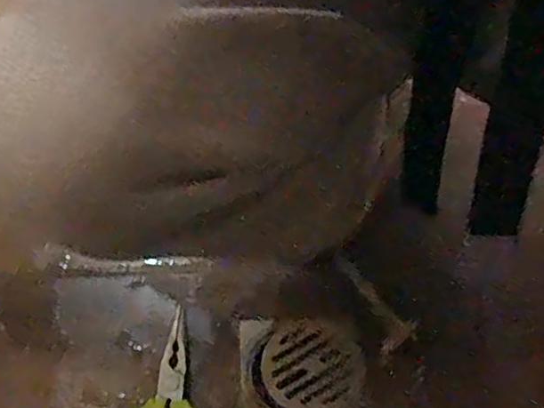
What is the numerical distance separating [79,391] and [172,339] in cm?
8.2

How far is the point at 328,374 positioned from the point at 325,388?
1.3cm

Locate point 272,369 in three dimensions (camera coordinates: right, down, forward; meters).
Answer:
(0.000, 0.141, 0.495)

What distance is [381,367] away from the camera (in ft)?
1.586

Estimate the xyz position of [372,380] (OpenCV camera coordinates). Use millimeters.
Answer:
(83, 146, 479)

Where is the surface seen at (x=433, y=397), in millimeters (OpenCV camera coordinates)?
(127, 153, 457)

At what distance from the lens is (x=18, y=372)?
47.9 centimetres

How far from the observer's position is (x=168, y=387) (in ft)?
1.463

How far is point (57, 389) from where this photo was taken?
0.470m

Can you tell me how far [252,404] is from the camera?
47.5 centimetres

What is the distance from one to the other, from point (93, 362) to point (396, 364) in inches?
9.94

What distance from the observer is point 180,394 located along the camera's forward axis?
0.442 meters

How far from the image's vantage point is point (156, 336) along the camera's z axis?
49.5 centimetres

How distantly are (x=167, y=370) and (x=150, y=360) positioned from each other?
0.098 feet

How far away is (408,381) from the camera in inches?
18.55

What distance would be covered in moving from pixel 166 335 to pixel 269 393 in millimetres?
98

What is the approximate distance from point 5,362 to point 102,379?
0.273 ft

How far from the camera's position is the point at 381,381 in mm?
476
